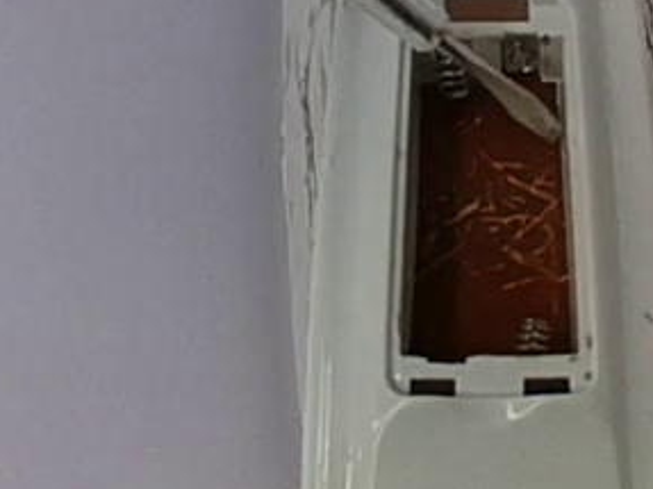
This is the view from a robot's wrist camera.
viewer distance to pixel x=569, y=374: 8.6 cm.
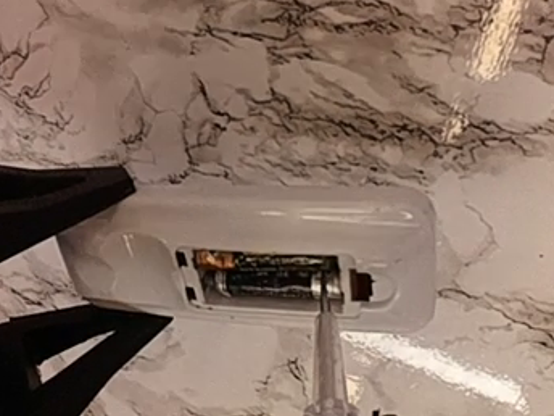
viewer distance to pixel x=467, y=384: 25.6 cm.
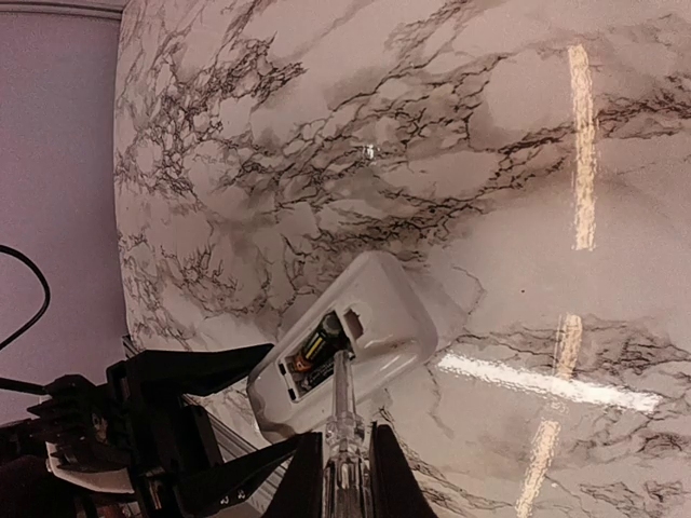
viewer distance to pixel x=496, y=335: 19.3 cm.
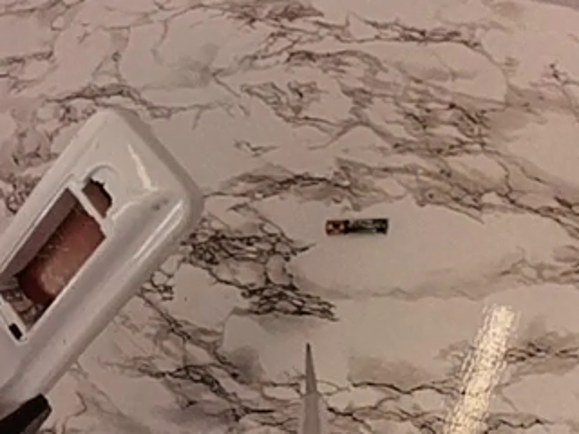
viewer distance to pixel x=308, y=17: 54.1 cm.
